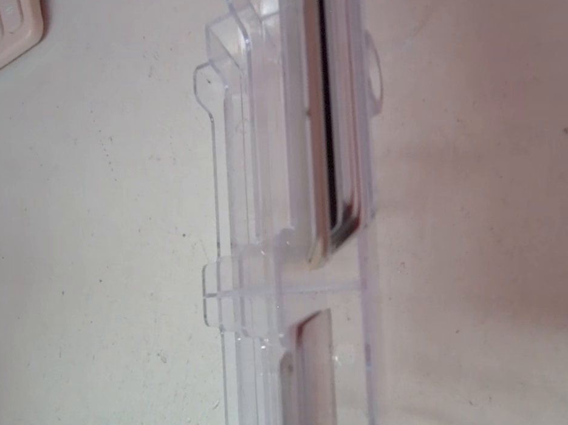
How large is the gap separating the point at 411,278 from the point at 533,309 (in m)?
0.048

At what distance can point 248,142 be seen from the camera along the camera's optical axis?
0.721 feet

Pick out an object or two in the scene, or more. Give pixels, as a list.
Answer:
- thin blue plastic credit card [312, 398]

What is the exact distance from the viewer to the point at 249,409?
20.0 centimetres

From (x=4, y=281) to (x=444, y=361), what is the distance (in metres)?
0.307

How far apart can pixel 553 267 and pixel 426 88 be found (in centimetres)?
8.7

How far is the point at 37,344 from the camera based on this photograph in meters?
0.283

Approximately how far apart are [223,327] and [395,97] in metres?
0.136

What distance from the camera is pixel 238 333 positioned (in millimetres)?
208

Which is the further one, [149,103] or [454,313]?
[149,103]

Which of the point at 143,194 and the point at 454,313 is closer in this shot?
the point at 454,313

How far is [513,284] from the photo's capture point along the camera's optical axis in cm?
15.3

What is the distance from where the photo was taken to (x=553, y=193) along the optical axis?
15.2cm

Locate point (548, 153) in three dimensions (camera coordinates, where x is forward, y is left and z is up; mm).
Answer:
(155, -102, 21)

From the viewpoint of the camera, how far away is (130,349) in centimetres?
24.3

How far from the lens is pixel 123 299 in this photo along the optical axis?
0.822 ft

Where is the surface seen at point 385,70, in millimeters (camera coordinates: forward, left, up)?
(191, -46, 59)

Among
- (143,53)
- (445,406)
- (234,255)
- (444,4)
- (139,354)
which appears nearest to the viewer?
(445,406)
